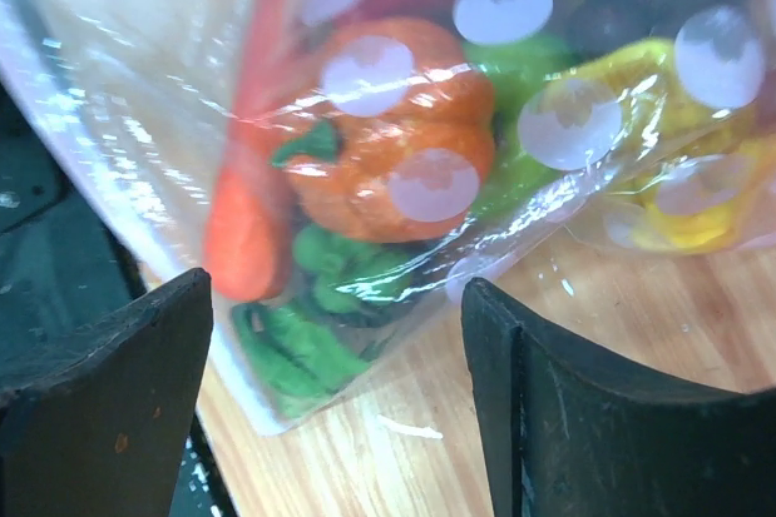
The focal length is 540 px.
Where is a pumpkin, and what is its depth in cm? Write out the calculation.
Pixel: (386, 154)
Opposite edges: (309, 88), (483, 181)
Size in pixels = √((483 - 309)² + (181 - 88)²) = 197 px
True size ≈ 5.8 cm
Distance from the camera = focal length × true size / size in pixels = 540 × 5.8 / 197 = 15.9 cm
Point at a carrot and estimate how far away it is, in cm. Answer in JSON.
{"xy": [246, 234], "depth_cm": 24.3}
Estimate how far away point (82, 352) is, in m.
0.088
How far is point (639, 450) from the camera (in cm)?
5.5
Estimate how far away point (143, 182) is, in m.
0.243
